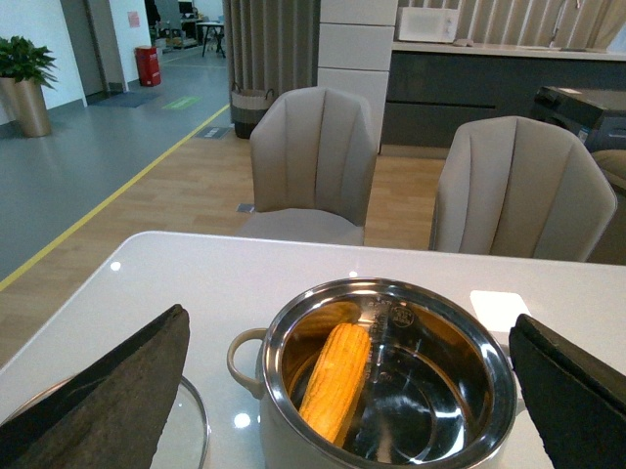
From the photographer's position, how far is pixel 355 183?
4.751 feet

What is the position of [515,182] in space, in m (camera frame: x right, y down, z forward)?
(0.607, -0.173, 1.153)

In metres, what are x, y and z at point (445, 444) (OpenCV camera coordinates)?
(0.132, 0.202, 0.383)

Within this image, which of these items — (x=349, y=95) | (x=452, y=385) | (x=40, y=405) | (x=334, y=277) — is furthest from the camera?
(x=349, y=95)

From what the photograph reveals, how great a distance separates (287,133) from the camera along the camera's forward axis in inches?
59.20

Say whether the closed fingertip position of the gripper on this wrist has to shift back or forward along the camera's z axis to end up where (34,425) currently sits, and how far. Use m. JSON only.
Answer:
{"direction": "back", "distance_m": 0.041}

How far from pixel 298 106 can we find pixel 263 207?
0.41 meters

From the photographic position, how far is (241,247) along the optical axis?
2.611 feet

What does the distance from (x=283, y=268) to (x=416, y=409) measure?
1.259ft

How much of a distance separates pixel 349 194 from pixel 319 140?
245 mm

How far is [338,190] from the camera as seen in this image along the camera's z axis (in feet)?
5.01

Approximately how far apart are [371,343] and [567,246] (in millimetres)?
957

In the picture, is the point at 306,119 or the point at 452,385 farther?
the point at 306,119

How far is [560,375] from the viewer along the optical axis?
8.1 centimetres

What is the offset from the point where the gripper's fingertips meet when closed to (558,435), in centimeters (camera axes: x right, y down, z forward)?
(4.4, 2.1, -1.9)

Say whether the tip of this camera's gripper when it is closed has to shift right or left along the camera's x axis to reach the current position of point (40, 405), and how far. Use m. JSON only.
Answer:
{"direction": "left", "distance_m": 0.054}

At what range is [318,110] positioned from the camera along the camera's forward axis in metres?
1.49

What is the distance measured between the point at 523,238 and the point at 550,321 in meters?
0.63

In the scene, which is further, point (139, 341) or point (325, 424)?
point (325, 424)

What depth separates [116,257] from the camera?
2.475 feet

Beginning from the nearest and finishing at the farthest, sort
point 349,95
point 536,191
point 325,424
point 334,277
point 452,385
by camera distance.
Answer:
point 325,424
point 452,385
point 334,277
point 536,191
point 349,95

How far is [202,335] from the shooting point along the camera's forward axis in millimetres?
584

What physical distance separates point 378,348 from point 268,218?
112.5 cm

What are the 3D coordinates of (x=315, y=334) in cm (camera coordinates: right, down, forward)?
(0.4, 10.7, 44.1)

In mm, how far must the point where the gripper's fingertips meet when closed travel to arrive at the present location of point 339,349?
339

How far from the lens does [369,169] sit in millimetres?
1394

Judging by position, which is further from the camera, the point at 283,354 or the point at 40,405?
the point at 283,354
